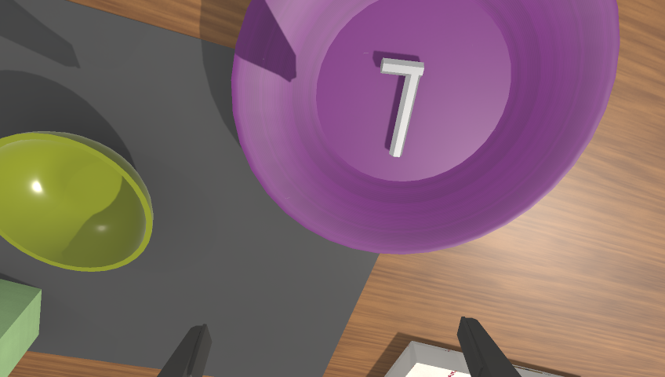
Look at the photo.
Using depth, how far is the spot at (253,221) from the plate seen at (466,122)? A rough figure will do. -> Approximately 13 centimetres.
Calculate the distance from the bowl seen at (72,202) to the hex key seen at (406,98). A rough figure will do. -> Approximately 19 centimetres.
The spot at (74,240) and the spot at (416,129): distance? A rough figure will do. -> Approximately 20 centimetres.
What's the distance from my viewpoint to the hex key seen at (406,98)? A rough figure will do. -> Approximately 18 centimetres.
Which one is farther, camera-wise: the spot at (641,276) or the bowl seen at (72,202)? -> The spot at (641,276).
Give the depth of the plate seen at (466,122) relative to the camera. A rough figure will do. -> Approximately 19 centimetres.
